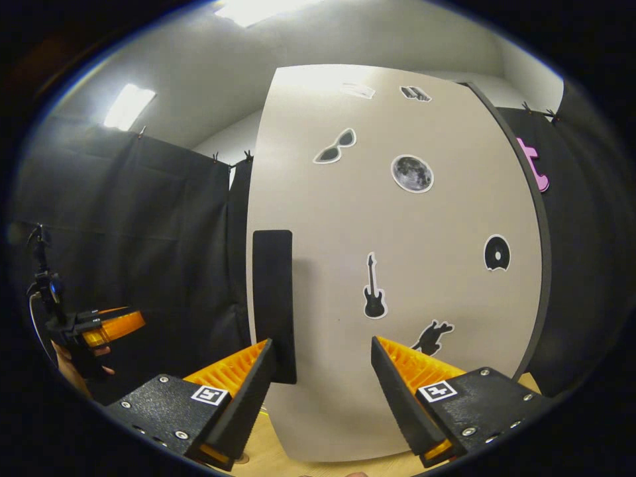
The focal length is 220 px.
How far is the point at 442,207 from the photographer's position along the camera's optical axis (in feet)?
0.617

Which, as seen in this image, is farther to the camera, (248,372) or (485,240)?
(485,240)

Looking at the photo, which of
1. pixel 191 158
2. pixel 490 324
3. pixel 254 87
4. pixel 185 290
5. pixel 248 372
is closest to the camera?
pixel 248 372

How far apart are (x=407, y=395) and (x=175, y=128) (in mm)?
2744

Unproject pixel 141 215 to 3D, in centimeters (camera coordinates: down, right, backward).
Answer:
(-13.8, -88.8, -78.9)

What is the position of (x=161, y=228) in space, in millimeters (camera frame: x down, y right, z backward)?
(-57, -742, -812)

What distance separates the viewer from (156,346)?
2.166 ft

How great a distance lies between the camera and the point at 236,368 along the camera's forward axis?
9.8 cm

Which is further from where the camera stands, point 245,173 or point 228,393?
point 245,173

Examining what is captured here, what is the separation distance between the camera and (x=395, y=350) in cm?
11.6

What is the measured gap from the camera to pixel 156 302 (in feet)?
2.404

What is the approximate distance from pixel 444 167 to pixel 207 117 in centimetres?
254.3

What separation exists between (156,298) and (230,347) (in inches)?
17.42

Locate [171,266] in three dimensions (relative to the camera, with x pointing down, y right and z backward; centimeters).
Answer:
(13.7, -65.0, -77.5)

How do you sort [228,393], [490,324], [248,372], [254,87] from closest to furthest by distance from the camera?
1. [228,393]
2. [248,372]
3. [490,324]
4. [254,87]

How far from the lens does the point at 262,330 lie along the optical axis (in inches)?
6.24

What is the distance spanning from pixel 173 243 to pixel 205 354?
0.579 m

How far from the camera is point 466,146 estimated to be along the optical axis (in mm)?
191

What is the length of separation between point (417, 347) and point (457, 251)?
0.115 m

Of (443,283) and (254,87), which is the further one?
(254,87)

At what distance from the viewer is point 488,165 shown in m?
0.180

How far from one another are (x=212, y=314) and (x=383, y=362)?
83.4 centimetres

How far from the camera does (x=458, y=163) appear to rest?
19.1cm
